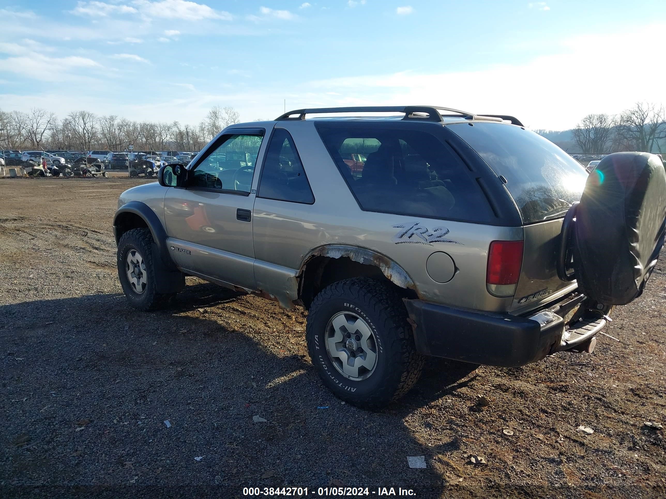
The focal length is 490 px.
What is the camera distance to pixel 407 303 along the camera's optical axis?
10.3 ft

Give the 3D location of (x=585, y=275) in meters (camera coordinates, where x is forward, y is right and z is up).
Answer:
(2.93, 1.50, -0.16)

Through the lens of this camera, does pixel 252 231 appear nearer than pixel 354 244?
No

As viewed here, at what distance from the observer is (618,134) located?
216 feet

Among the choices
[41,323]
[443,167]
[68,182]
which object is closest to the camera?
[443,167]

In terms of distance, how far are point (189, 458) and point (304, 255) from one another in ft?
5.17

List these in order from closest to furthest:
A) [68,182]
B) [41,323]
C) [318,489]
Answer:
[318,489]
[41,323]
[68,182]

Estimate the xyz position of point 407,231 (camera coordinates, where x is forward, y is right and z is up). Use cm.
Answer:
(310, 47, 11)

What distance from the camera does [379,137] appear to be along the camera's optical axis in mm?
3445

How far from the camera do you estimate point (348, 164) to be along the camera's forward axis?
358cm

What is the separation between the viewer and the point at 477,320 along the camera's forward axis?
2850mm

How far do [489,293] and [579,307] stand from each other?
0.99 m

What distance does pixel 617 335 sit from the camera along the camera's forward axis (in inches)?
189

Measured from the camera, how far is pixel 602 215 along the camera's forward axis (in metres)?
2.82

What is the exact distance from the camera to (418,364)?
3275 millimetres

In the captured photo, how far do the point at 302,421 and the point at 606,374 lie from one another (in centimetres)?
249

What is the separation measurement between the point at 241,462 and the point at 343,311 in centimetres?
116

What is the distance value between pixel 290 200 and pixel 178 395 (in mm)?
1680

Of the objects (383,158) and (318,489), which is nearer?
(318,489)

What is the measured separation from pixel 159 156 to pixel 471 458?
1934 inches

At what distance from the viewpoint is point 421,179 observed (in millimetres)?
3188

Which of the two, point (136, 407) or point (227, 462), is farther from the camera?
point (136, 407)

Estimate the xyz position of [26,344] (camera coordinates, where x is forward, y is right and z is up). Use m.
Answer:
(4.53, -2.81, -0.88)
